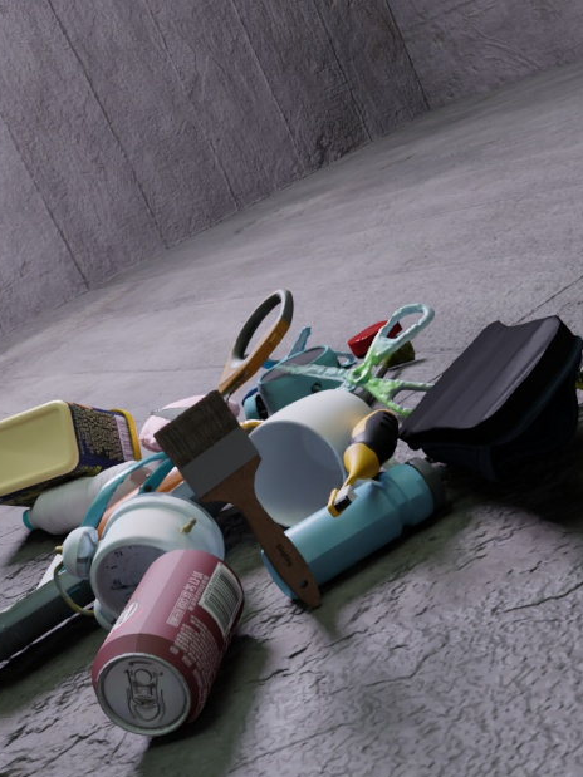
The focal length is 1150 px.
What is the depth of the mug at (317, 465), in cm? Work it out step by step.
Opposite edges: (255, 490), (373, 411)
True size across the view ≈ 10.0 cm
Size in the image = √((373 - 255)² + (490 - 411)²) = 142 px
Depth = focal length × true size / size in the image = 1150 × 10.0 / 142 = 81.0 cm
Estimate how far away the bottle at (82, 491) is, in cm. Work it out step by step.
Opposite edges: (26, 525), (137, 462)
True size across the view ≈ 11.4 cm
Size in the image = √((137 - 26)² + (525 - 462)²) = 128 px
Depth = focal length × true size / size in the image = 1150 × 11.4 / 128 = 102.4 cm
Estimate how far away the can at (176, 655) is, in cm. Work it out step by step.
Opposite edges: (212, 555), (125, 730)
True size across the view ≈ 11.1 cm
Size in the image = √((212 - 125)² + (730 - 555)²) = 195 px
Depth = focal length × true size / size in the image = 1150 × 11.1 / 195 = 65.5 cm
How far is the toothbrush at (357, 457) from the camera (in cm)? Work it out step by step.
Opposite edges: (378, 409), (335, 517)
True size across the view ≈ 7.2 cm
Size in the image = √((378 - 335)² + (517 - 409)²) = 116 px
Depth = focal length × true size / size in the image = 1150 × 7.2 / 116 = 71.4 cm
